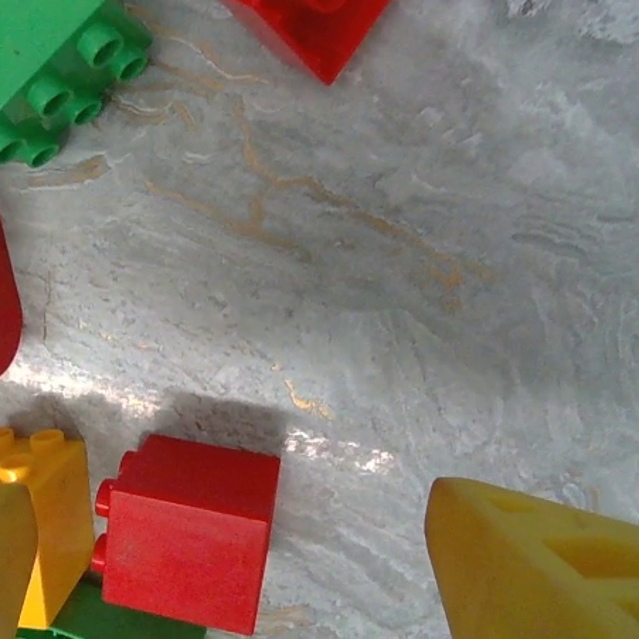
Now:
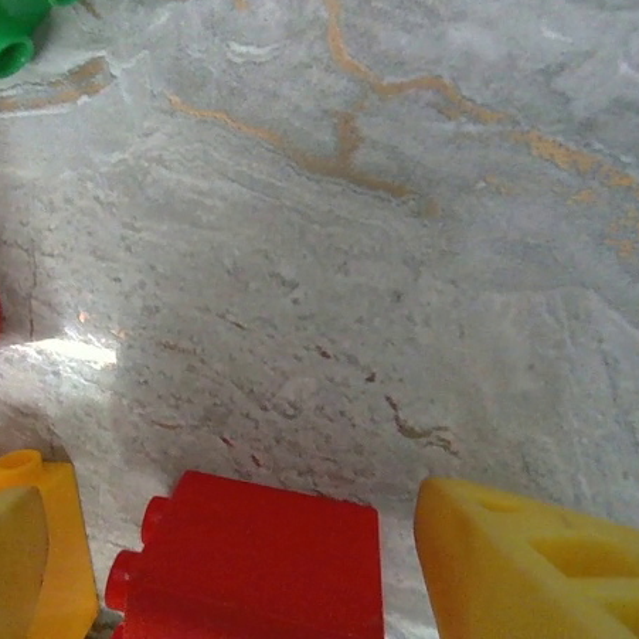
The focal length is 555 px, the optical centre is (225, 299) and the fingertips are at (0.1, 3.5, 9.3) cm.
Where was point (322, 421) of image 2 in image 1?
[243, 397]
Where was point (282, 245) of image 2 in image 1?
[216, 279]
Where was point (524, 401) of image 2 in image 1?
[370, 382]
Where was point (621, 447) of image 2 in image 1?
[430, 411]
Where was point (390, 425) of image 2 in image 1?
[287, 399]
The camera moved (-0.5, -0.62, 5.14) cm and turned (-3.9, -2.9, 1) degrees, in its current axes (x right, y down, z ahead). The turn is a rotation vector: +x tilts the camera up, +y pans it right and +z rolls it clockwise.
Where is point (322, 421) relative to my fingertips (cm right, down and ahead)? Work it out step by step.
Same point in image 1: (243, 397)
Lens distortion: small
With the camera's turn undone = (243, 397) rotated by (3.9, 2.9, -1) degrees = (272, 358)
Shift in y = 358 − 421 = -63 px
Pixels from centre = 358 − 299 = 59 px
Depth = (focal length × move down − pixels from centre × move ahead) / shift = (555 × (-0.62) − 59 × 5.14) / (-63) = (-344.1 − 303.26) / (-63) = -647.36 / (-63) = 10.3 cm
Right of the camera = (x − centre x) × depth / focal length = (322 − 225) × 10.3 / 555 = 1.8 cm
Down from the camera = (y − centre y) × depth / focal length = (421 − 299) × 10.3 / 555 = 2.3 cm
Offset = (right, down, depth) − fingertips = (1.8, 2.3, 10.3) − (0.1, 3.5, 9.3) = (1.7, -1.2, 1.0) cm
Is that point where the fingertips would close? maybe
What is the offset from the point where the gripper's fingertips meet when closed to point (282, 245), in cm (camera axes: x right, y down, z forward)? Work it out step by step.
Same point in image 1: (216, 279)
Lens distortion: small
With the camera's turn undone = (216, 279) rotated by (3.9, 2.9, -1) degrees = (243, 241)
Shift in x = 243 − 282 = -39 px
Pixels from centre = 243 − 225 = 18 px
Depth = (focal length × move right − pixels from centre × move ahead) / shift = (555 × (-0.5) − 18 × 5.14) / (-39) = (-277.5 − 92.52) / (-39) = -370.02 / (-39) = 9.5 cm
Right of the camera = (x − centre x) × depth / focal length = (282 − 225) × 9.5 / 555 = 1.0 cm
Down from the camera = (y − centre y) × depth / focal length = (245 − 299) × 9.5 / 555 = -0.9 cm
Offset = (right, down, depth) − fingertips = (1.0, -0.9, 9.5) − (0.1, 3.5, 9.3) = (0.9, -4.4, 0.2) cm
Is that point where the fingertips would close? no
